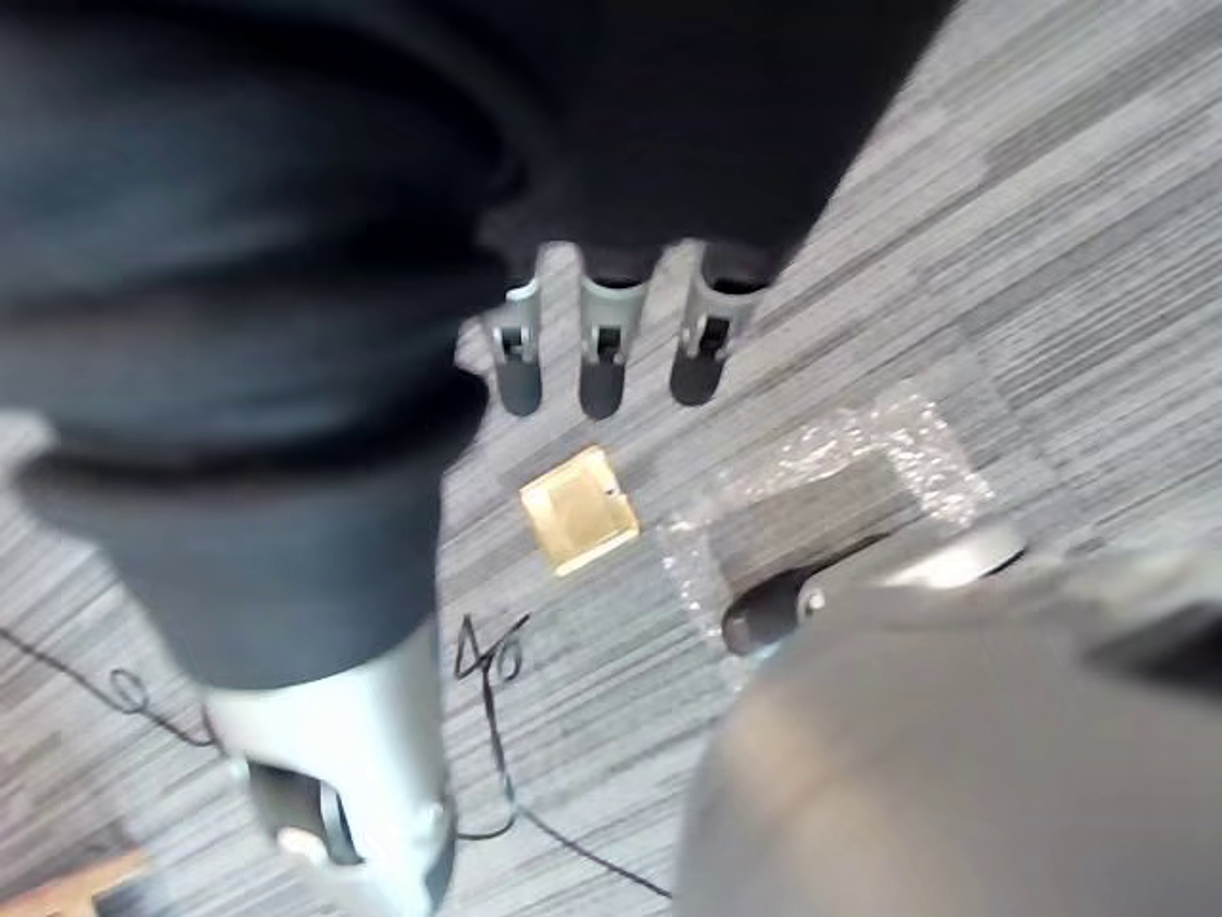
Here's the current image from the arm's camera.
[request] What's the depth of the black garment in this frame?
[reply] I'd estimate 1.6 inches.
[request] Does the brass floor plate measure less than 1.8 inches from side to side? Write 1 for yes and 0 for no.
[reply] 0
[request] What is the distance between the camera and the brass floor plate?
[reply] The brass floor plate sits about 25.6 inches away.
